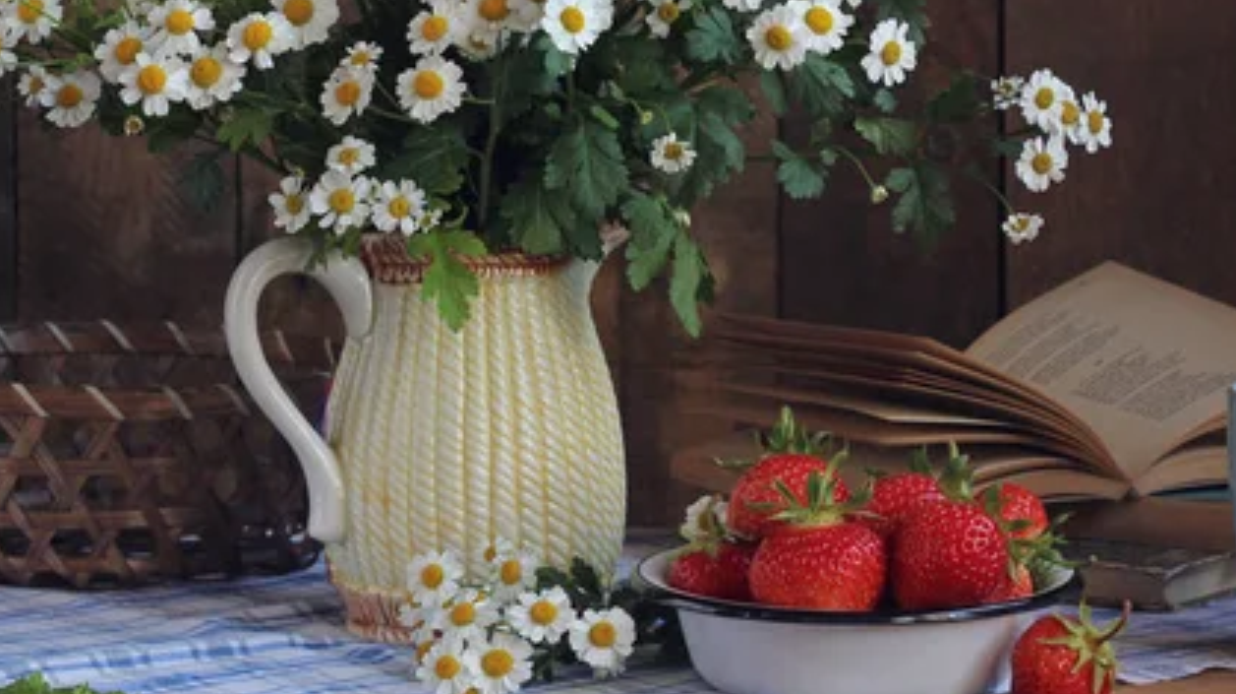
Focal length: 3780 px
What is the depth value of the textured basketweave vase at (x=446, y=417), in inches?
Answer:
~52.4 inches.
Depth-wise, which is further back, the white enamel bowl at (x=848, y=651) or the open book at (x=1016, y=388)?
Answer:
The open book.
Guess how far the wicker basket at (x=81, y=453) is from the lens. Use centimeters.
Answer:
~146.6 centimeters.
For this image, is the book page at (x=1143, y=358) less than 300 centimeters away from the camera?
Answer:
Yes.
